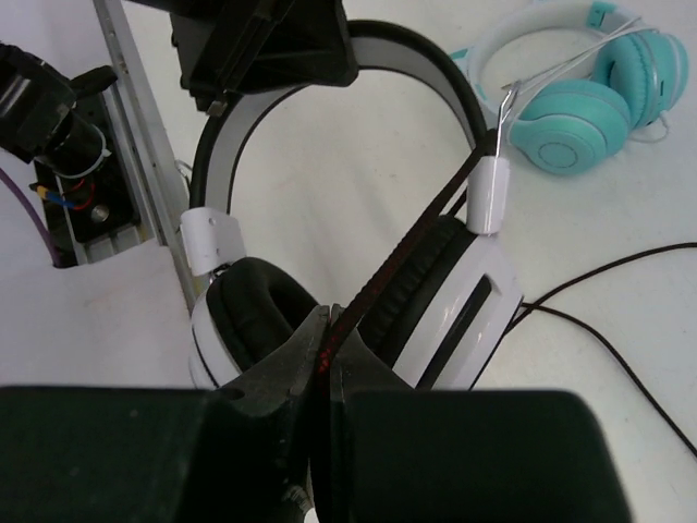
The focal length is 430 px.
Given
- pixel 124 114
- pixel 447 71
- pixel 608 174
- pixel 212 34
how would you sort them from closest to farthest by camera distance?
pixel 212 34, pixel 447 71, pixel 608 174, pixel 124 114

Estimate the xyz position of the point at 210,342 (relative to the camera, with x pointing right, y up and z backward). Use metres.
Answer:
(-0.059, -0.032, -0.181)

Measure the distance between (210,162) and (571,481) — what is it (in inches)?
8.60

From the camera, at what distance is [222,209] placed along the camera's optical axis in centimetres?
23.2

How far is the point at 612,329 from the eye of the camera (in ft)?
1.22

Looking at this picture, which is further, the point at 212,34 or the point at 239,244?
the point at 239,244

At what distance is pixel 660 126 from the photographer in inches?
16.25

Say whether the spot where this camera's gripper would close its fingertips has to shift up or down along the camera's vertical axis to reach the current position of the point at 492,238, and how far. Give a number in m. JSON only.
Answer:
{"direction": "up", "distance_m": 0.031}

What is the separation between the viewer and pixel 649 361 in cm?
36.2

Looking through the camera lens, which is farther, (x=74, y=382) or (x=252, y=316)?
(x=74, y=382)

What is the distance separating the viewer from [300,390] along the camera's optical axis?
0.251 ft

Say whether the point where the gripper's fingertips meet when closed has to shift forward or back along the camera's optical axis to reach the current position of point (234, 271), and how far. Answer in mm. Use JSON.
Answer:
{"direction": "forward", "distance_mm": 50}

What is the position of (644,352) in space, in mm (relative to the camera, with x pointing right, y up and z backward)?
(255, -73, -364)

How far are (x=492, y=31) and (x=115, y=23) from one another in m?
0.46

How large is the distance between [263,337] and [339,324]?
0.209 ft

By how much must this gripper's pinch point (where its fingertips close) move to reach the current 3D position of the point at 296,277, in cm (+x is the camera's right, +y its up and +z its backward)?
(-4.4, 0.7, -26.6)

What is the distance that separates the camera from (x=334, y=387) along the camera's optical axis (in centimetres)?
8.0

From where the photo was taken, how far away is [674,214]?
15.35 inches

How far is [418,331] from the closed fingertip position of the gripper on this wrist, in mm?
45

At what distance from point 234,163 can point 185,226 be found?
4.6 cm

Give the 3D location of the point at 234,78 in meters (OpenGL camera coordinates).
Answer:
(-0.047, 0.078, -0.175)

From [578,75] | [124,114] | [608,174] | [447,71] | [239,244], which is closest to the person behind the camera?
[447,71]

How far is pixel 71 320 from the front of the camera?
43.1 centimetres

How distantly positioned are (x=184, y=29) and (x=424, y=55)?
0.359ft

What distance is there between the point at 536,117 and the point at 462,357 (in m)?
0.28

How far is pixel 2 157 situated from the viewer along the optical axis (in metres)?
0.49
